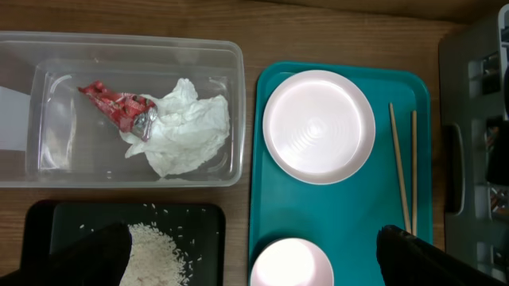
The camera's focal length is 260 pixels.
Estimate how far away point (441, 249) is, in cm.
44.1
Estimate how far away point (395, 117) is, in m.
0.45
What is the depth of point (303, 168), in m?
0.42
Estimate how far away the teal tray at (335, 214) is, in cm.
44.8
